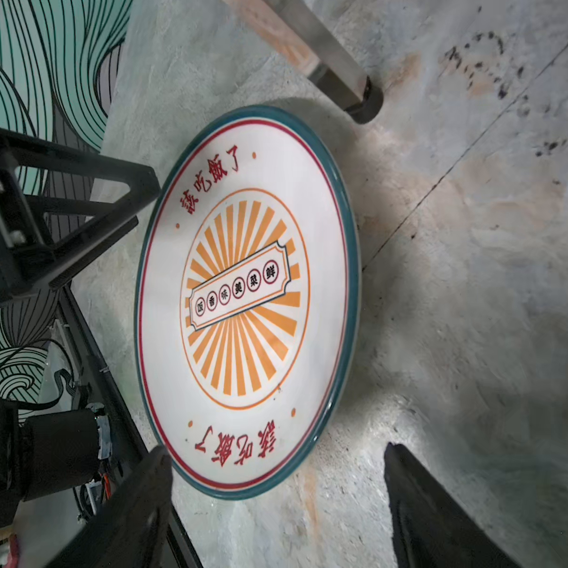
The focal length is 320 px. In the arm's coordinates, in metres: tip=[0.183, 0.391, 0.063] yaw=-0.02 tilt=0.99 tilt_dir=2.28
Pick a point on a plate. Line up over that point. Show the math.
Plate: at (249, 277)
Going straight down, the gripper lands at: (368, 429)
Error right in the image: about -0.067 m
Error up in the image: about 0.070 m
Image right, in the arm's axes = (cos(yaw), sin(yaw)) = (cos(-0.02), sin(-0.02)) = (1.000, -0.020)
Image up, in the arm's axes = (-sin(yaw), cos(yaw)) = (0.020, 1.000)
Move = error right * image right + error up * image up = -0.067 * (1.000, -0.020) + 0.070 * (0.020, 1.000) = (-0.066, 0.071) m
New position = tip + move = (0.183, 0.391) + (-0.066, 0.071) = (0.117, 0.462) m
Length of the move = sqrt((-0.066)^2 + 0.071^2) = 0.097 m
Already lined up (within 0.02 m)? 0.097 >= 0.02, so no
